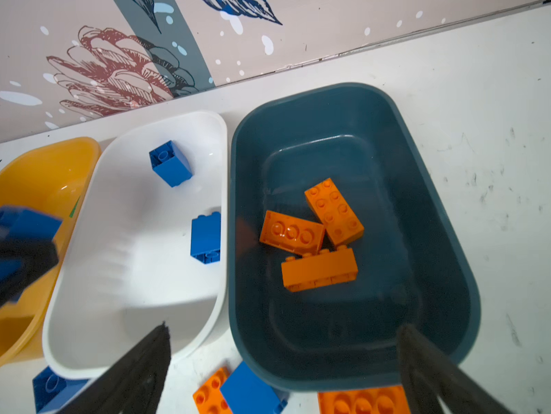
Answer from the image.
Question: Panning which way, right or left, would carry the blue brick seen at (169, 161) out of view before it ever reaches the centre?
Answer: right

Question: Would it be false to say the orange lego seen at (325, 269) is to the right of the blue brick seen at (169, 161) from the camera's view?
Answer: no

